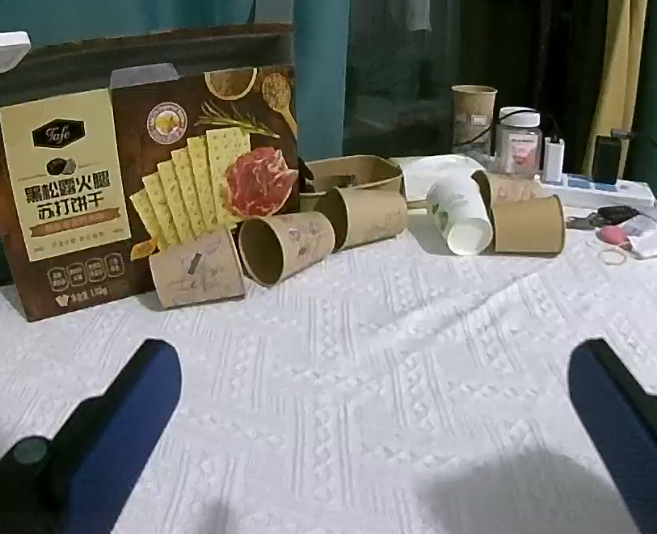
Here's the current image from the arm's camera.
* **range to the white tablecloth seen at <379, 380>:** 393 millimeters.
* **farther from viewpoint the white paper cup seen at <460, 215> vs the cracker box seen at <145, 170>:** The white paper cup.
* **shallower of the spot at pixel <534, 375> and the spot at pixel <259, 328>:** The spot at pixel <534, 375>.
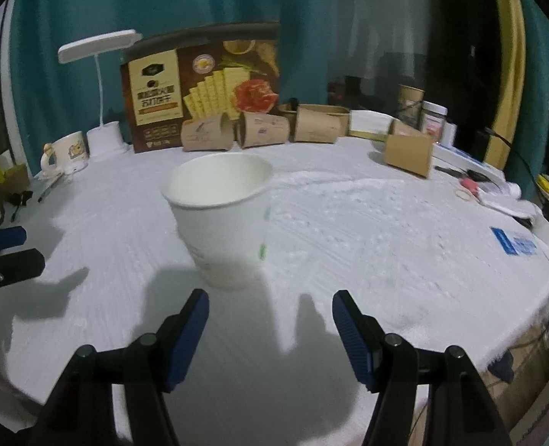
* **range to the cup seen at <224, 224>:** 126 millimeters.
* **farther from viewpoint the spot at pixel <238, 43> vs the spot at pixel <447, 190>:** The spot at pixel <238, 43>.
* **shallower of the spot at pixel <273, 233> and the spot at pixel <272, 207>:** The spot at pixel <273, 233>.
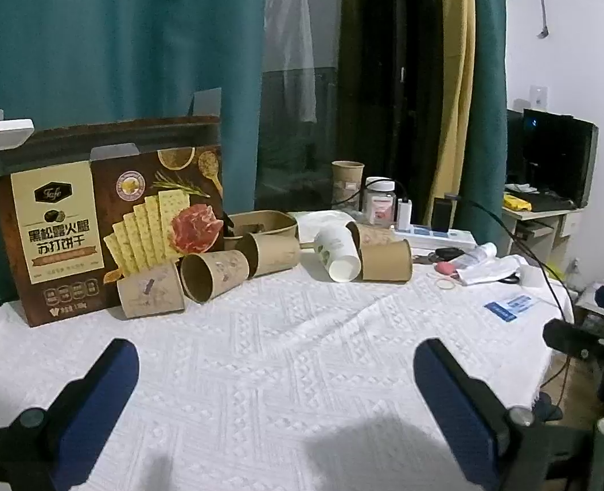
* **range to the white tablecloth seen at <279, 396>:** 343 millimeters.
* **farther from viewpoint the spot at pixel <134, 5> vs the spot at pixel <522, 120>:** The spot at pixel <522, 120>.
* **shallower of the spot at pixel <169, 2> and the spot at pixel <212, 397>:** The spot at pixel <212, 397>.
